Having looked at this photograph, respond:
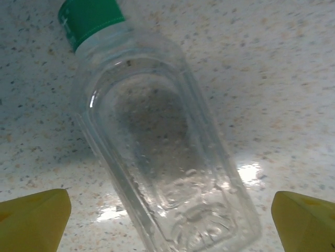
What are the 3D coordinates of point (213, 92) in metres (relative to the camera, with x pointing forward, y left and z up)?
(0.141, -0.032, 0.023)

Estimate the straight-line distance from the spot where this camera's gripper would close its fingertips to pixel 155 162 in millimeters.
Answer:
52

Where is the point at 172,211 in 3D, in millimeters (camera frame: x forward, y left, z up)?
(148, -3, -62)

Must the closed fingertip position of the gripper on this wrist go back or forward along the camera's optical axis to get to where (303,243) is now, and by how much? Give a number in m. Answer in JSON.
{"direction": "back", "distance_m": 0.021}

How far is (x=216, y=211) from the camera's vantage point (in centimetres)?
15.0

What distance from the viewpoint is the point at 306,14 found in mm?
139

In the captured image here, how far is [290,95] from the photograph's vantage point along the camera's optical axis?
14.4 centimetres

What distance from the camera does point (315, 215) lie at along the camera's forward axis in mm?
67

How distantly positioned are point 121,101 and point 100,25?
2.23 inches

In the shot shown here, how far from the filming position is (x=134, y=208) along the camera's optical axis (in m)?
0.15

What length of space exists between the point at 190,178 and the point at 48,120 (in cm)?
10.6

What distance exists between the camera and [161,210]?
0.15 meters

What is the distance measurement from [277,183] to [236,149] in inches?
1.67

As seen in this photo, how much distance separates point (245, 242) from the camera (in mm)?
154

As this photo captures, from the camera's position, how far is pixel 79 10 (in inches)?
3.45

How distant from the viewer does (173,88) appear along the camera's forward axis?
13.9cm

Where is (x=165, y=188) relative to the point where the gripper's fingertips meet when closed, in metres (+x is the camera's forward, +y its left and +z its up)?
(0.053, 0.003, -0.011)

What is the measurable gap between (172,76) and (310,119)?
4.16 inches

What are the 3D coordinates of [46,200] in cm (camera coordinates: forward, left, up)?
(7.8, 4.7, -2.9)

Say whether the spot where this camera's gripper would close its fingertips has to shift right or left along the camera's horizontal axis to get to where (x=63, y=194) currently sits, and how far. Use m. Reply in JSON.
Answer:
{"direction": "left", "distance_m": 0.047}

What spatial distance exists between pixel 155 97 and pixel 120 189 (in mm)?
69

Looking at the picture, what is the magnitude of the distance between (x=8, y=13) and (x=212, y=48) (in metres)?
0.13
